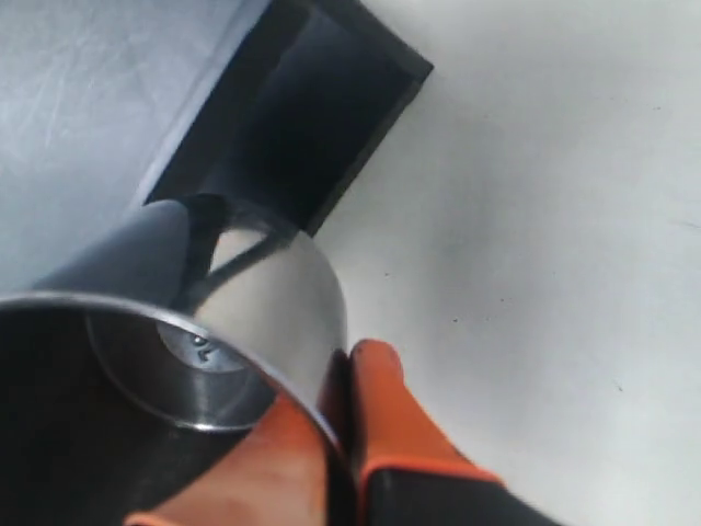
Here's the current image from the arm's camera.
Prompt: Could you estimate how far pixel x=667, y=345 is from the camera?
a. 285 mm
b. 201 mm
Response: a

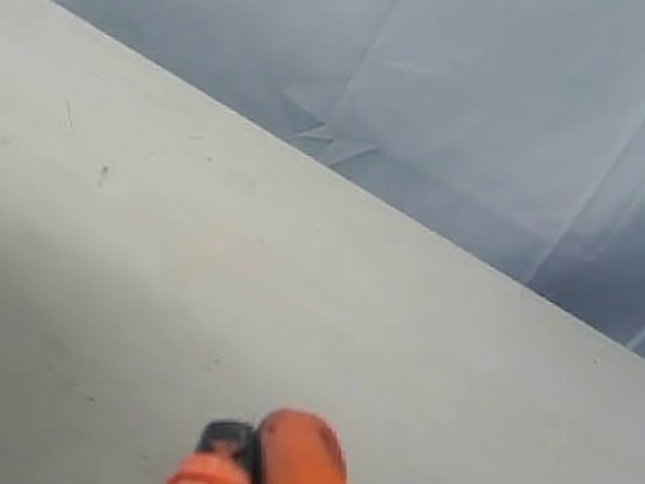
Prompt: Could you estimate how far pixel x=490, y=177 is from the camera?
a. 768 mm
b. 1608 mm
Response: a

